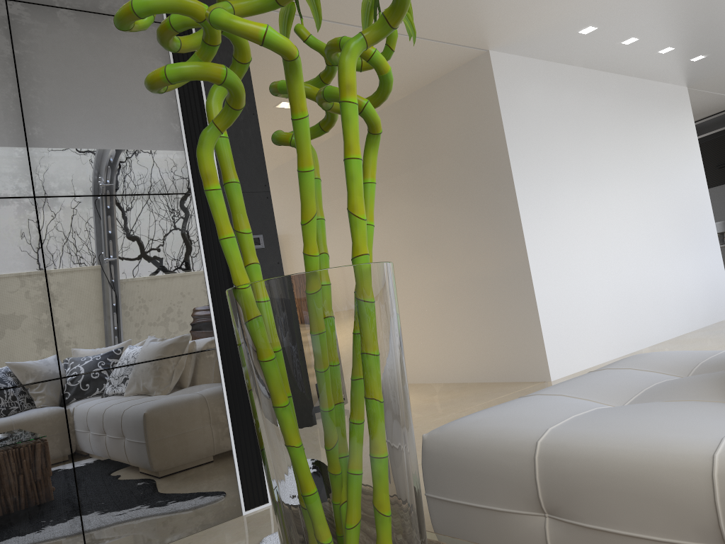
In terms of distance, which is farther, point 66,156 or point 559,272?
point 559,272

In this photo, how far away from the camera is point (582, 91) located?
20.7 ft

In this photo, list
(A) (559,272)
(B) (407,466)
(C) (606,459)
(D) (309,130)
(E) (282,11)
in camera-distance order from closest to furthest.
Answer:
(D) (309,130), (B) (407,466), (E) (282,11), (C) (606,459), (A) (559,272)

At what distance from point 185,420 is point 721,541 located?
2.26 m

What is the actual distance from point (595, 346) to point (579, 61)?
2.78m

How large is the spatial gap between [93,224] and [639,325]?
536cm

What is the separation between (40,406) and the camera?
257 centimetres

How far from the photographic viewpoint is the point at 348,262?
24.0 ft

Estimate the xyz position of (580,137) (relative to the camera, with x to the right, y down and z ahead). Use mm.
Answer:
(2133, -1314, 6150)

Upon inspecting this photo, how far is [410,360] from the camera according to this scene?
6657mm

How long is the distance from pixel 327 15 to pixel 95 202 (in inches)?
90.0

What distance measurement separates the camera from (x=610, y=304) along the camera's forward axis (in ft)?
19.8

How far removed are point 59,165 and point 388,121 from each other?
427 cm

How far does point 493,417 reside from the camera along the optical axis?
195 centimetres

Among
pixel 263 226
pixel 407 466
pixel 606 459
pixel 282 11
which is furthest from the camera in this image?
pixel 263 226

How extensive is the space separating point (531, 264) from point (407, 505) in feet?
16.1

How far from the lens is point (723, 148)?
968 centimetres

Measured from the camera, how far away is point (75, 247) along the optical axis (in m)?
2.74

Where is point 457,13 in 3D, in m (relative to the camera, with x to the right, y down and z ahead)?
(0.70, -1.91, 4.64)

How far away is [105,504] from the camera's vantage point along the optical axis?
2.66 metres

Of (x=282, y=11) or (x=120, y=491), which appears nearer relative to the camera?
(x=282, y=11)

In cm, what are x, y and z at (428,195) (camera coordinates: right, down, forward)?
(65, -75, 621)

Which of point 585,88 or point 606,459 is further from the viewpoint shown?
point 585,88
